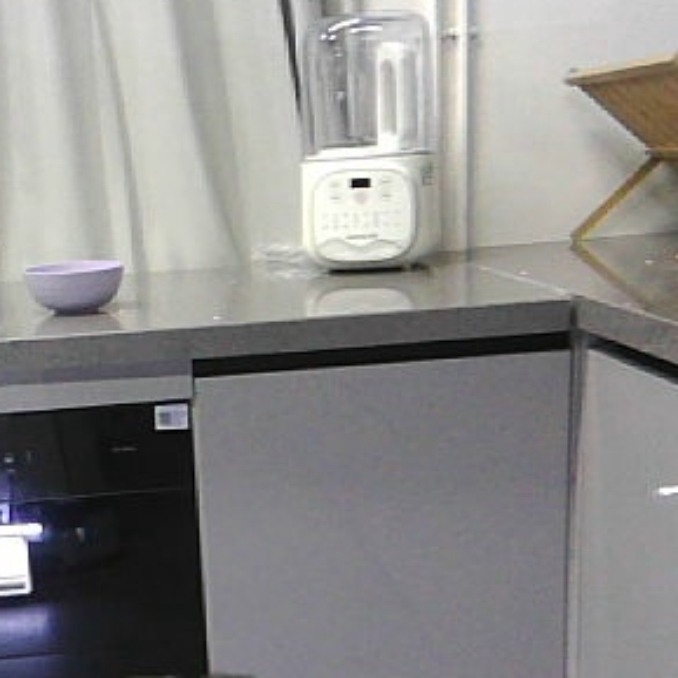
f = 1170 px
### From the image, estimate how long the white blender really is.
about 1.2 ft

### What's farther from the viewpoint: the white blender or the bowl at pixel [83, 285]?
the white blender

